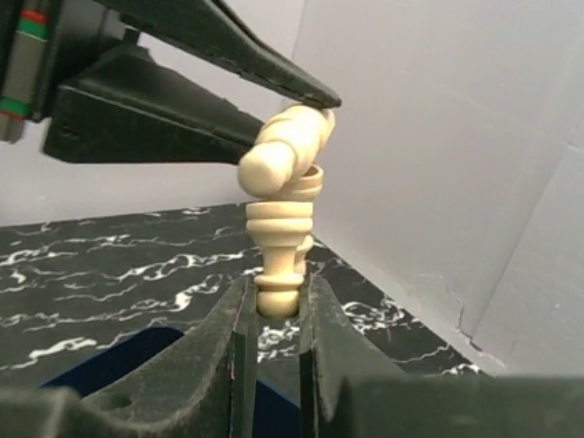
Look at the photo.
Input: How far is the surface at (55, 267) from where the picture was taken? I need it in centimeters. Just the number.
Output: 58.9
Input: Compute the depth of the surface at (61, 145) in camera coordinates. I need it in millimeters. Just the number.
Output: 175
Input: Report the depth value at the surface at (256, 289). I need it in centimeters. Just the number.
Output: 13.4
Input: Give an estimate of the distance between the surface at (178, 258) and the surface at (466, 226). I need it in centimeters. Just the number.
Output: 31.3
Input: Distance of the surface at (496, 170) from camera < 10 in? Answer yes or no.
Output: no
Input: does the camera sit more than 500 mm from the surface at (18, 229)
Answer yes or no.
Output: yes
